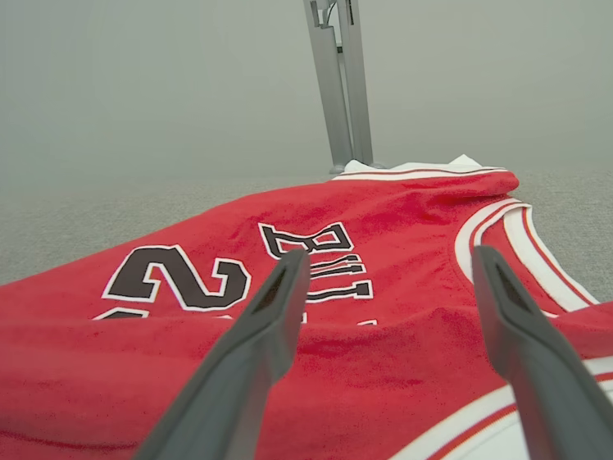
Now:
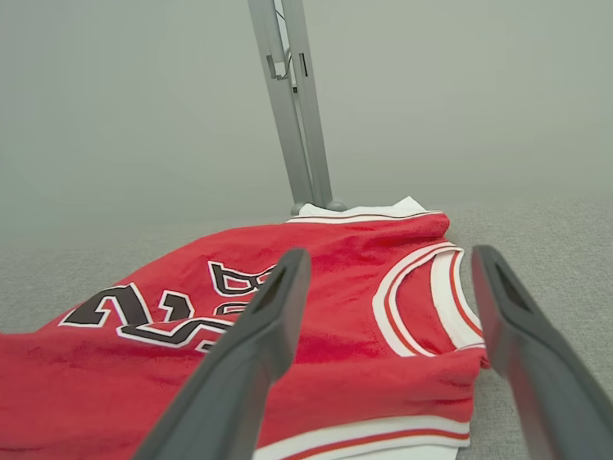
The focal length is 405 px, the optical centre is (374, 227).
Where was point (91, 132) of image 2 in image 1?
[127, 81]
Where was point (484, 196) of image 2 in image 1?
[536, 162]
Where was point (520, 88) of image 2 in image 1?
[588, 42]
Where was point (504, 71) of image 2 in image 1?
[572, 22]
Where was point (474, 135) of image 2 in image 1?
[531, 94]
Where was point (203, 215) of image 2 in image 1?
[239, 171]
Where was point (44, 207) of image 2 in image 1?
[82, 158]
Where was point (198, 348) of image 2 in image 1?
hidden
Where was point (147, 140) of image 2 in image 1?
[183, 91]
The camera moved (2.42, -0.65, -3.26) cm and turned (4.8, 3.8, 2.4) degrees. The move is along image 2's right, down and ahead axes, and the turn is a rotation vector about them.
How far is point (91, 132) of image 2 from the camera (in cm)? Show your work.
In image 1: (127, 81)
Lens distortion: small
Without the rotation = (127, 81) rotated by (-4.8, -3.8, -2.4) degrees = (90, 124)
Parallax in y = 124 - 132 = -8 px, too small to triangulate
Depth: about 70.7 cm
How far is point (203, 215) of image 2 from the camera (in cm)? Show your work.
In image 1: (239, 171)
Lens distortion: small
Without the rotation = (239, 171) rotated by (-4.8, -3.8, -2.4) degrees = (208, 211)
Parallax in x = 208 - 203 = 5 px, too small to triangulate
Depth: about 78.2 cm
